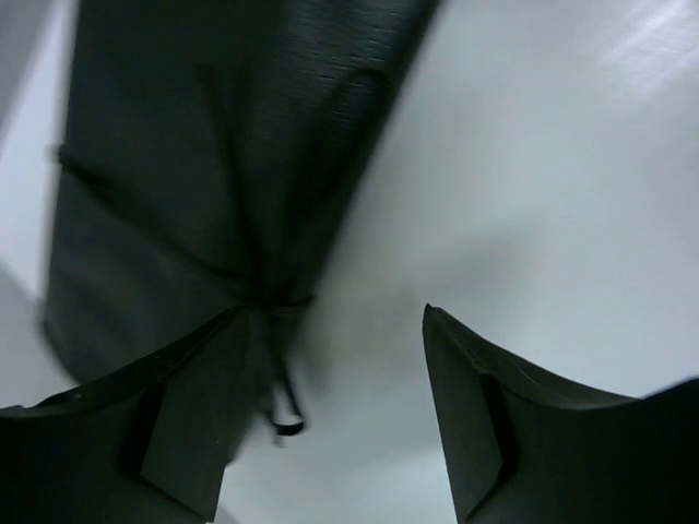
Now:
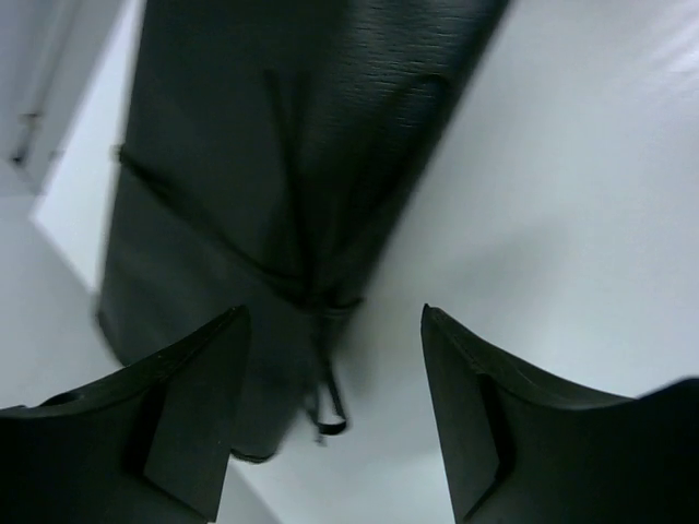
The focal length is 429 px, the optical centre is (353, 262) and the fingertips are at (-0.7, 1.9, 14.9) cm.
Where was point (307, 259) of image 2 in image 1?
[254, 256]
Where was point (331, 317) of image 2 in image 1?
[283, 315]
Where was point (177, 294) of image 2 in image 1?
[123, 297]
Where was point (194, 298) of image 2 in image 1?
[141, 301]
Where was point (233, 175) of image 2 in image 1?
[176, 171]
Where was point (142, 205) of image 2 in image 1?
[84, 208]
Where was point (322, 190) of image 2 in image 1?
[268, 186]
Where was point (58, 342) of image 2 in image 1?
out of view
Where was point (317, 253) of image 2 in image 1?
[264, 251]
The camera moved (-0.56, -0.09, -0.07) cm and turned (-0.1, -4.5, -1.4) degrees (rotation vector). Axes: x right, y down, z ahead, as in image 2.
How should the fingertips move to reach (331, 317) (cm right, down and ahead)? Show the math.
Match in image 1: (283, 315)
Lens distortion: small
With the camera's turn undone = (283, 315) rotated by (0.1, 4.5, 1.4) degrees = (316, 312)
Parallax in x = 316 − 331 = -15 px
Pixels from centre = 316 − 353 = -37 px
Depth = (focal length × move right − pixels from centre × move ahead) / parallax = (429 × (-0.56) − (-37) × (-0.07)) / (-15) = (-240.24 − 2.59) / (-15) = -242.83 / (-15) = 16.2 cm
Right of the camera = (x − centre x) × depth / focal length = (331 − 353) × 16.2 / 429 = -0.8 cm
Down from the camera = (y − centre y) × depth / focal length = (317 − 262) × 16.2 / 429 = 2.1 cm
Offset = (right, down, depth) − fingertips = (-0.8, 2.1, 16.2) − (-0.7, 1.9, 14.9) = (-0.1, 0.2, 1.3) cm
If I closed now, would that point be between the fingertips? maybe
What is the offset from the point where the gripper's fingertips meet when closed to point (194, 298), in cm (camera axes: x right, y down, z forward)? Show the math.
Match in image 1: (141, 301)
Lens distortion: small, but there's too little parallax to triangulate reliably
Depth ≈ 18.0 cm
Right of the camera = (x − centre x) × depth / focal length = (194 − 353) × 18.0 / 429 = -6.7 cm
Down from the camera = (y − centre y) × depth / focal length = (298 − 262) × 18.0 / 429 = 1.5 cm
Offset = (right, down, depth) − fingertips = (-6.7, 1.5, 18.0) − (-0.7, 1.9, 14.9) = (-6.0, -0.4, 3.1) cm
If I closed now, would that point be between the fingertips? no
